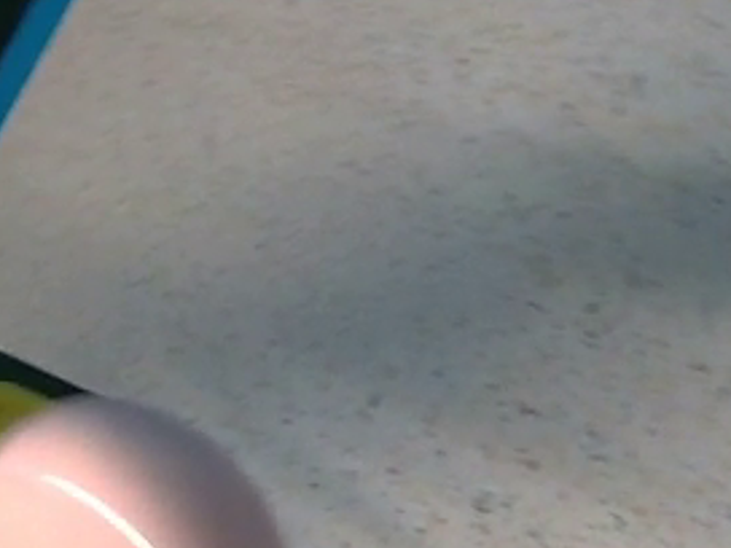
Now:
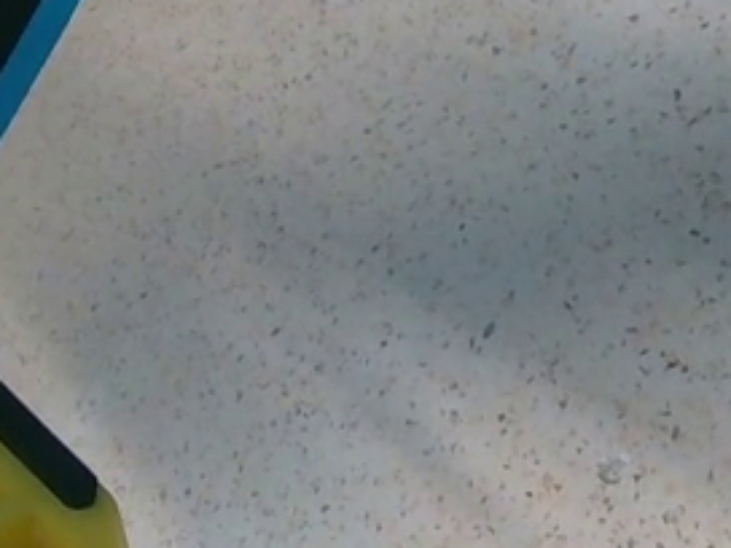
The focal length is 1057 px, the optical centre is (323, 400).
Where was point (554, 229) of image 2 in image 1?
[422, 313]
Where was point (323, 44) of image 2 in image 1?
[215, 176]
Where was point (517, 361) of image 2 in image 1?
[400, 423]
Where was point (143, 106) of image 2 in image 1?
[55, 239]
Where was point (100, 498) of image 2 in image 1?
moved
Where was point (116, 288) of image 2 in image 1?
hidden
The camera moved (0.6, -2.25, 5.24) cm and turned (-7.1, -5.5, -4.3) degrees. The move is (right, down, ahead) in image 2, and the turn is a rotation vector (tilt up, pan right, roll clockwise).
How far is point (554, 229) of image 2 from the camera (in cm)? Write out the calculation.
Match in image 1: (422, 313)
Lens distortion: small
Corrected for the turn = (422, 313) rotated by (7.1, 5.5, 4.3) degrees = (540, 189)
Shift in y = 189 − 229 = -40 px
Pixels from centre = 189 − 400 = -211 px
Depth = (focal length × move down − pixels from centre × move ahead) ÷ shift = (1057 × (-2.25) − (-211) × 5.24) ÷ (-40) = (-2378.25 − (-1105.64)) ÷ (-40) = -1272.61 ÷ (-40) = 31.8 cm
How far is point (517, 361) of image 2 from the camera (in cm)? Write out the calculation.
Match in image 1: (400, 423)
Lens distortion: small
Corrected for the turn = (400, 423) rotated by (7.1, 5.5, 4.3) degrees = (507, 301)
Shift in y = 301 − 361 = -60 px
Pixels from centre = 301 − 400 = -99 px
Depth = (focal length × move down − pixels from centre × move ahead) ÷ shift = (1057 × (-2.25) − (-99) × 5.24) ÷ (-60) = (-2378.25 − (-518.76)) ÷ (-60) = -1859.49 ÷ (-60) = 31.0 cm
